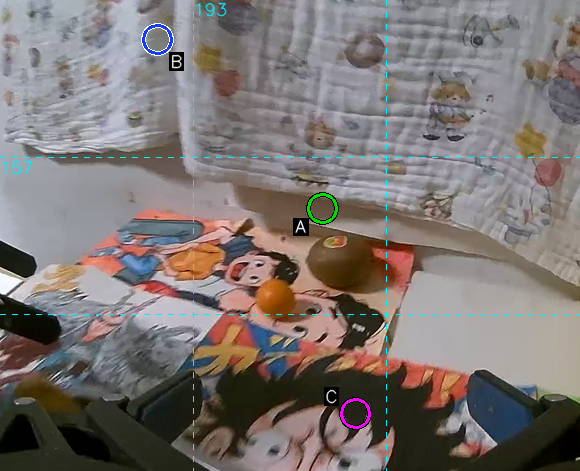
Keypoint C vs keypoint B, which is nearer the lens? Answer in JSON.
{"value": "keypoint C"}

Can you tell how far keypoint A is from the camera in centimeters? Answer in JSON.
{"value_cm": 42.2}

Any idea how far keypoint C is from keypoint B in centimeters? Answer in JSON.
{"value_cm": 43.3}

